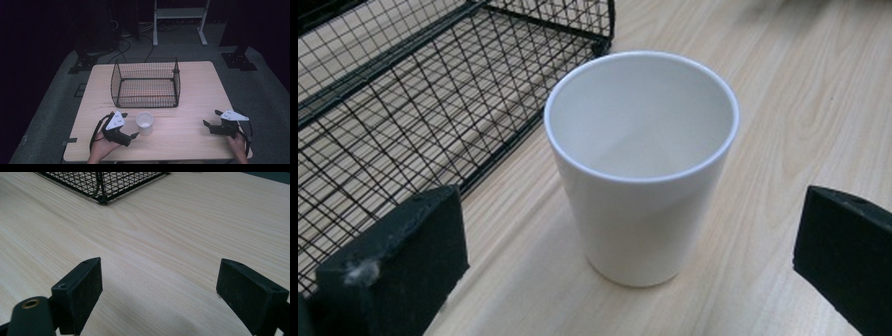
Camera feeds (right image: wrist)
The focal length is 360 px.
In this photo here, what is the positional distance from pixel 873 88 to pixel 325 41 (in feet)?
1.785

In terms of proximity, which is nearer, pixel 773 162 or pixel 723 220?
pixel 723 220

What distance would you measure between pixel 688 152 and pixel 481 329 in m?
0.142

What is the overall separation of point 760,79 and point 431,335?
0.299 m

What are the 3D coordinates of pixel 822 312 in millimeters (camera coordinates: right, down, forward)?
(115, 73, 175)

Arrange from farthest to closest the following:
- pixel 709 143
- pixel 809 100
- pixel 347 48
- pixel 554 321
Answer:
pixel 347 48, pixel 809 100, pixel 554 321, pixel 709 143

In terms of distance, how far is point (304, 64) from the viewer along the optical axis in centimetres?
37.5

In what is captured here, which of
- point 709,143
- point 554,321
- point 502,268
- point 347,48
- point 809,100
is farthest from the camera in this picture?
point 347,48

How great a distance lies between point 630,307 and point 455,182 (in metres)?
0.149

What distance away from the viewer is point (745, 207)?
0.713 feet

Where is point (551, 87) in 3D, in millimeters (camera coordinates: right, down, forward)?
(-37, -70, 310)

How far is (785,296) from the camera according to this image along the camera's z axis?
0.595 feet

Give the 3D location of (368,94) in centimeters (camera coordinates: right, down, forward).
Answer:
(-21.1, -6.9, 33.1)

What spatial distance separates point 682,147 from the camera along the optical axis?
0.178m

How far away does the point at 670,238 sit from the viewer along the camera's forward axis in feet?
0.481

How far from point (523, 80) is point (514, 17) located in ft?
0.398

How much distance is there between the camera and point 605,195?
0.121 meters

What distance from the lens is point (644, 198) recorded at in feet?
0.385

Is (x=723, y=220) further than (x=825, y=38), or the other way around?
(x=825, y=38)

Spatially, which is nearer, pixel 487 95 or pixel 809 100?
pixel 809 100

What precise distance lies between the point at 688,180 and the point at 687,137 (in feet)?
0.207

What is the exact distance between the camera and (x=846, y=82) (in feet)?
0.927

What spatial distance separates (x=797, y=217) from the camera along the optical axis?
210 millimetres
